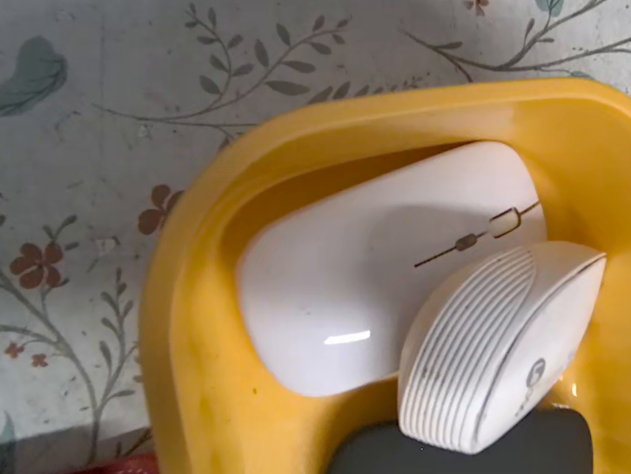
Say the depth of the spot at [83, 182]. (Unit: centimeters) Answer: 18.9 cm
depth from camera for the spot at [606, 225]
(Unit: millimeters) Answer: 196 mm
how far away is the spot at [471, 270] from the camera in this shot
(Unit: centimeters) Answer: 16.0 cm
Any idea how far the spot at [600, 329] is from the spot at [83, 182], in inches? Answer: 7.1 in
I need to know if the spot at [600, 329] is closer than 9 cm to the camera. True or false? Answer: false
